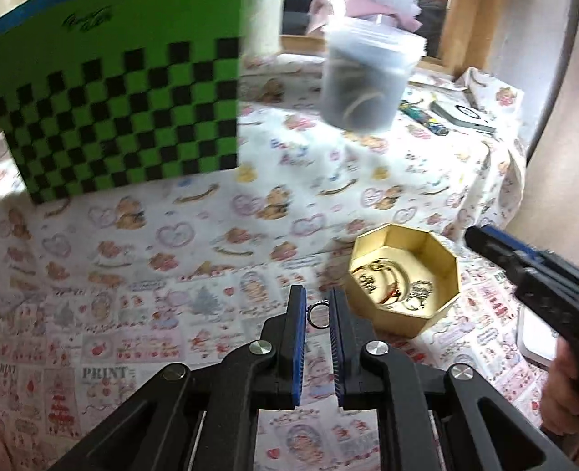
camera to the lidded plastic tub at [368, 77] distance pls Looks like 201 millimeters.
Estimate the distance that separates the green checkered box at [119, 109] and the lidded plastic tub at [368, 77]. I'd say 191 millimeters.
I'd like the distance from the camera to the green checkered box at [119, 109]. Looks like 130 millimeters.
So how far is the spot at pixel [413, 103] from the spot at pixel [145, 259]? About 376 millimeters.
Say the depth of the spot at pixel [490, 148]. The depth is 276 millimeters.
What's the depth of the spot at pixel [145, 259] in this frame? 255 millimeters or so.
